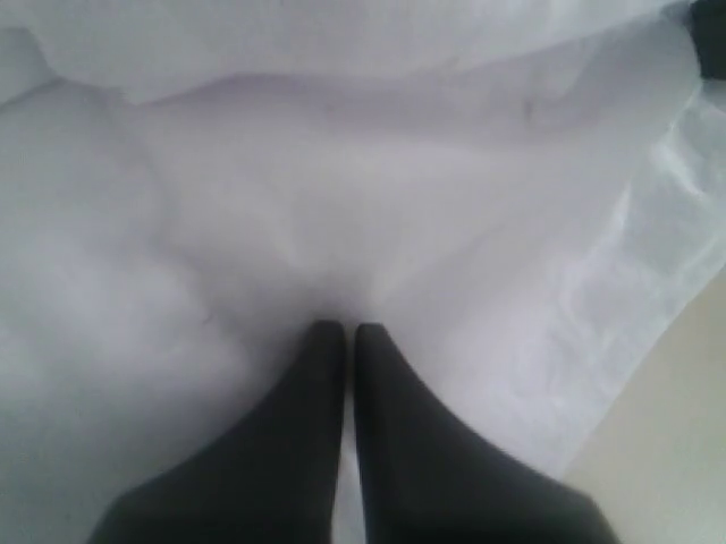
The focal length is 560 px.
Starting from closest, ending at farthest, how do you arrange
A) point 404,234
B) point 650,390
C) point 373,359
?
point 373,359
point 404,234
point 650,390

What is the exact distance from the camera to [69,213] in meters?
0.100

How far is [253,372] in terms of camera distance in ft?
0.391

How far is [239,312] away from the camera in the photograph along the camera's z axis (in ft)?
0.384

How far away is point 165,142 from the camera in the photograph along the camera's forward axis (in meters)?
0.108

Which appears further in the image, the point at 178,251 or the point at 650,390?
the point at 650,390

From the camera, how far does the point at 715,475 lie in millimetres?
226

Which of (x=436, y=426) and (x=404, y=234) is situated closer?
(x=436, y=426)

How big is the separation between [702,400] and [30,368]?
22.8cm

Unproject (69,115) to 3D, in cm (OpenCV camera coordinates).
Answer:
(-5.1, -2.3, 9.9)

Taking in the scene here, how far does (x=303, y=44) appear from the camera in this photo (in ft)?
0.391

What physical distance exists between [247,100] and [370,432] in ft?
0.234

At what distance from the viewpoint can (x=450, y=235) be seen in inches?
5.81

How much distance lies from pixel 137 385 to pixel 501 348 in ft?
0.323

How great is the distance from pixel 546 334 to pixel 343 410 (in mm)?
80

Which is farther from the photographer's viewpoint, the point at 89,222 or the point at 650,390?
the point at 650,390

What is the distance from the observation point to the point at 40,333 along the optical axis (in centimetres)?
9.7

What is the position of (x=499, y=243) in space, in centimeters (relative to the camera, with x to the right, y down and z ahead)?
(3.9, -0.1, 15.7)

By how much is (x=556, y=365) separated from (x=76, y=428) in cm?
13.1

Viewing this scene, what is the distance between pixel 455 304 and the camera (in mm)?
150

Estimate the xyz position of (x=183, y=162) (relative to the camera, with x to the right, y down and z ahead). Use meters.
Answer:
(-0.035, -0.016, 0.110)

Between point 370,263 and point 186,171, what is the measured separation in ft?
0.157

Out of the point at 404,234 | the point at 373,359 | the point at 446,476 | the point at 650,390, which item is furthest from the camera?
the point at 650,390
